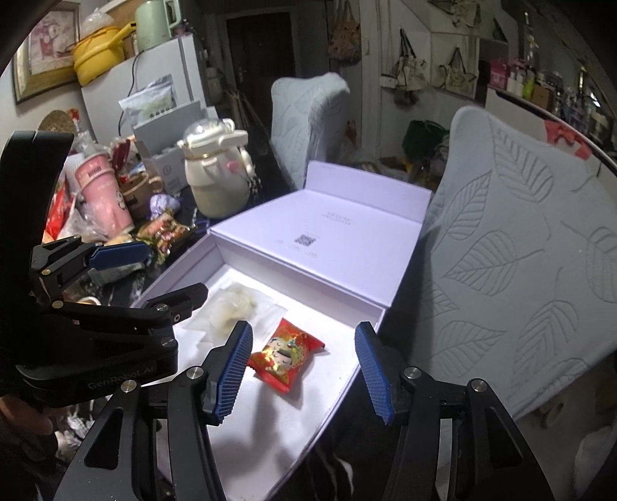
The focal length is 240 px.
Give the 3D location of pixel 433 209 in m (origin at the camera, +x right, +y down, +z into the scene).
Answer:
(0.228, -0.096, 0.368)

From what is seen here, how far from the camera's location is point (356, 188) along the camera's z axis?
14.77 inches

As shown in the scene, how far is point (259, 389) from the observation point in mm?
199

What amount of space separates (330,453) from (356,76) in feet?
7.039

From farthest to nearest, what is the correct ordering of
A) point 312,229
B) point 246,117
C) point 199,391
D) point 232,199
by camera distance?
1. point 246,117
2. point 232,199
3. point 312,229
4. point 199,391

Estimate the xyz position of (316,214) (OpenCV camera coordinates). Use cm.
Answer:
(1.8, -6.9, 32.8)

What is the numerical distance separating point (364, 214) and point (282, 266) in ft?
0.568

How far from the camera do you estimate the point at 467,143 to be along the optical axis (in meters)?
0.274

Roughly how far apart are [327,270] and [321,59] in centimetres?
318.9

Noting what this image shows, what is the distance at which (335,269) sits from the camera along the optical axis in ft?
0.735

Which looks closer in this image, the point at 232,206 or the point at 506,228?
the point at 506,228

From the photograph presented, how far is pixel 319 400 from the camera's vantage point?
0.621ft

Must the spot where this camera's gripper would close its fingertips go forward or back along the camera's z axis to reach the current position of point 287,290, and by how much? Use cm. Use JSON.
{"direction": "forward", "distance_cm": 13.0}

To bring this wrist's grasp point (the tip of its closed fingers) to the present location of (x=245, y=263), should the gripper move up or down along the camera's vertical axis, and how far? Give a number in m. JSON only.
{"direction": "up", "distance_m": 0.036}

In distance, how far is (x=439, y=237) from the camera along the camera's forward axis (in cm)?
36.1

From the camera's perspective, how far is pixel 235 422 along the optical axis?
0.580ft

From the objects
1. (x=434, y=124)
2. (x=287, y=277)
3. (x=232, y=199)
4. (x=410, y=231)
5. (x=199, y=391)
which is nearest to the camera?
(x=199, y=391)

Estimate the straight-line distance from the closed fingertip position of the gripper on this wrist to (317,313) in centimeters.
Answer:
12.4

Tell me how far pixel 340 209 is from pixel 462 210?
20.3 cm

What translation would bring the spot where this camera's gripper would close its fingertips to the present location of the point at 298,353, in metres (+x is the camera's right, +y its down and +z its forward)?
(-0.006, 0.043, 0.068)

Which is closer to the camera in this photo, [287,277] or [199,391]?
[199,391]

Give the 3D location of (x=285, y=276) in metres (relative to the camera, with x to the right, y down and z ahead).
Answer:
(-0.019, 0.014, 0.245)

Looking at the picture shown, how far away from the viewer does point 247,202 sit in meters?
0.397

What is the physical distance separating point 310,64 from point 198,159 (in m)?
3.280

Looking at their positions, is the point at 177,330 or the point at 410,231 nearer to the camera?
the point at 177,330

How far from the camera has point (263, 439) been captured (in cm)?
16.6

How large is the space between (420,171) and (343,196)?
165.2cm
